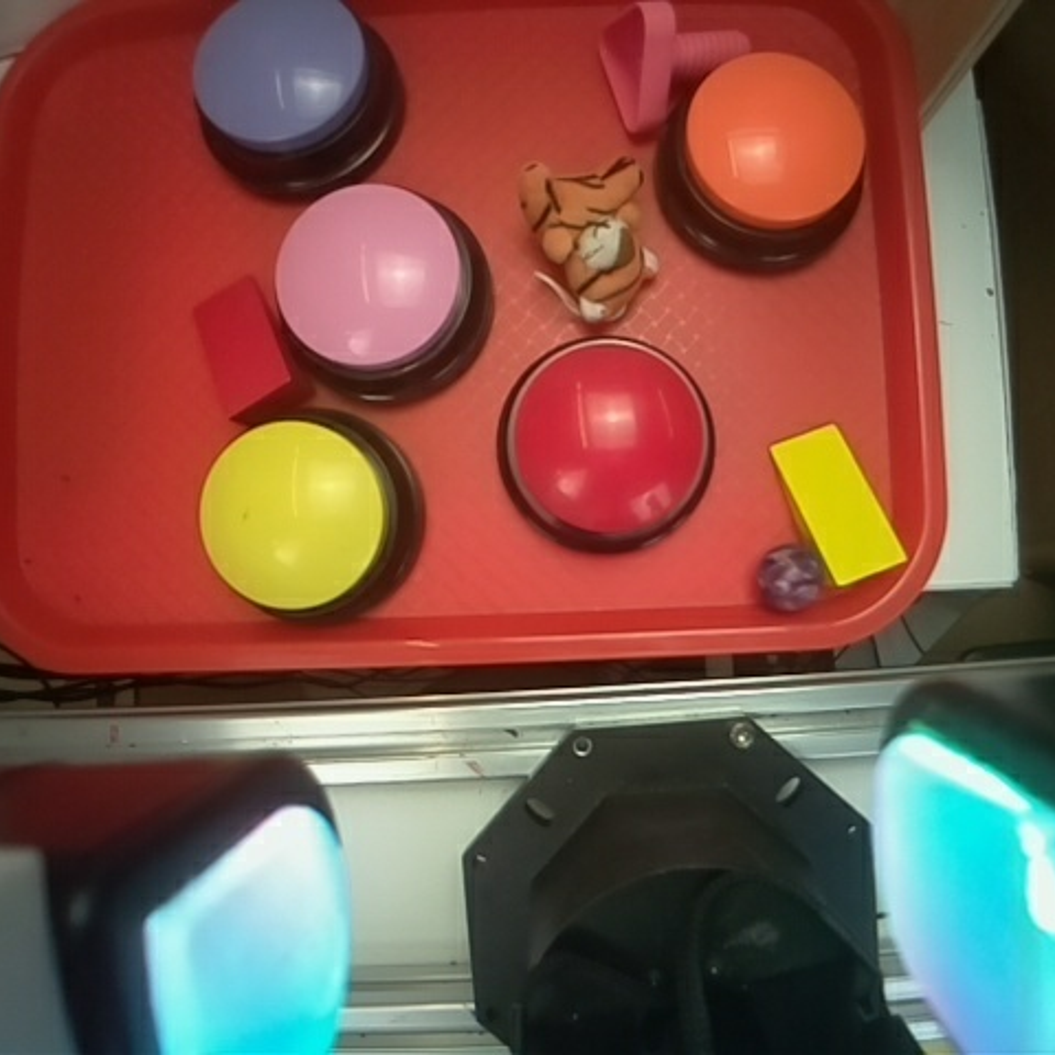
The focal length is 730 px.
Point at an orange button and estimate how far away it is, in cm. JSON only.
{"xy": [772, 143], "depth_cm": 27.3}
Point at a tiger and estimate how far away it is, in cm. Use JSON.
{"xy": [587, 229], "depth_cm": 27.5}
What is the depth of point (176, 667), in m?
0.285
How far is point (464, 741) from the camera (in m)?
0.286
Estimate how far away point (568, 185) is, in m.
0.276
